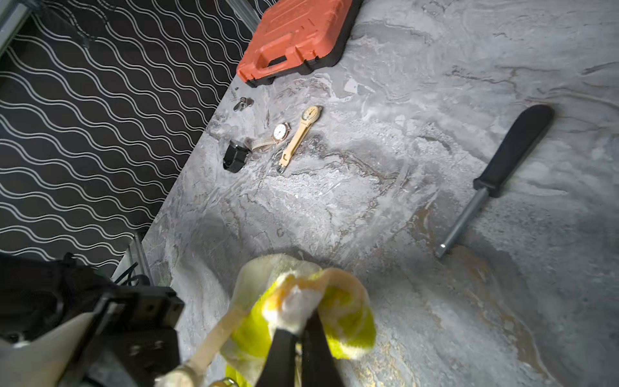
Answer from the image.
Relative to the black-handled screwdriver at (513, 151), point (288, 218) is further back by 0.139 m.
